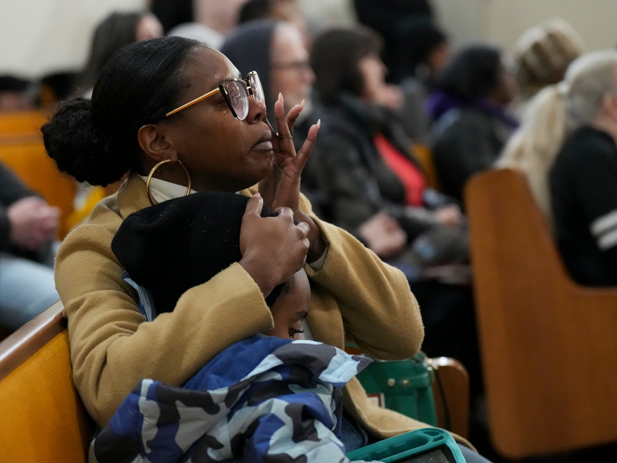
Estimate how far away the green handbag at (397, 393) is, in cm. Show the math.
Endpoints: (356, 378), (432, 378)
True span ≈ 15.5 cm
Apparent span = 432 - 356 = 76 px
Focal length ≈ 1580 px
Distance from the camera = focal length × true span / apparent span = 1580 × 15.5 / 76 = 322.2 cm
